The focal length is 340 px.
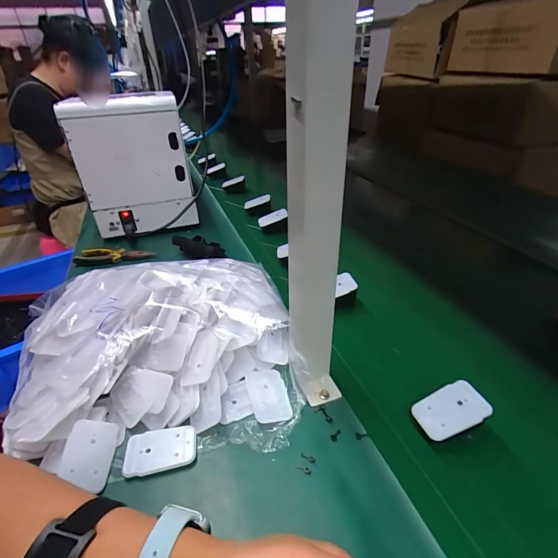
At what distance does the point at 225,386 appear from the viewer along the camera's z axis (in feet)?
1.28

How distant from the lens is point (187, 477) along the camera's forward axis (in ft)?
1.08

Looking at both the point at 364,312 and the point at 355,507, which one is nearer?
the point at 355,507

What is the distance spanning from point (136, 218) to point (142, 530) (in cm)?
64.3

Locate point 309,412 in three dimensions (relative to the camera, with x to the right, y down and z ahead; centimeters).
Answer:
(3.4, 14.9, 37.9)

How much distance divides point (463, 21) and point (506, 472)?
165.5 cm

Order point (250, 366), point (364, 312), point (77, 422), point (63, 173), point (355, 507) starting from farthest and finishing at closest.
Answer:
point (63, 173) → point (364, 312) → point (250, 366) → point (77, 422) → point (355, 507)

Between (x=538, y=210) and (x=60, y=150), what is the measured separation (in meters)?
1.71

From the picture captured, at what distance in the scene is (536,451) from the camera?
35.3 cm

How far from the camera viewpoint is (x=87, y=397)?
36.5 cm

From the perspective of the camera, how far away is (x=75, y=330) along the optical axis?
413 mm

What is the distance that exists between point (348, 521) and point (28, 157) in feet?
5.04

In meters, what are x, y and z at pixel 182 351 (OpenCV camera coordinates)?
(-0.112, 0.085, 0.396)

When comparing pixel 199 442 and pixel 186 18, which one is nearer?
pixel 199 442

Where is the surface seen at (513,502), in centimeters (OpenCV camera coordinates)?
(22.1, 21.0, 32.0)

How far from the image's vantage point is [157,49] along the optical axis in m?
2.30

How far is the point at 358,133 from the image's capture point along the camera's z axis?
1.69 m

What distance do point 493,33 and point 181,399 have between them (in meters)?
1.45

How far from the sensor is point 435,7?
1306mm

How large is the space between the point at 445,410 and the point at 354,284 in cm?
22.4

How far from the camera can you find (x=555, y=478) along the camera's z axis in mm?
336

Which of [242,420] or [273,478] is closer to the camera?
[273,478]

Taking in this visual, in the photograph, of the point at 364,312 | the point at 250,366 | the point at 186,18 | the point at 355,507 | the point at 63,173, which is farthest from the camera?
the point at 63,173
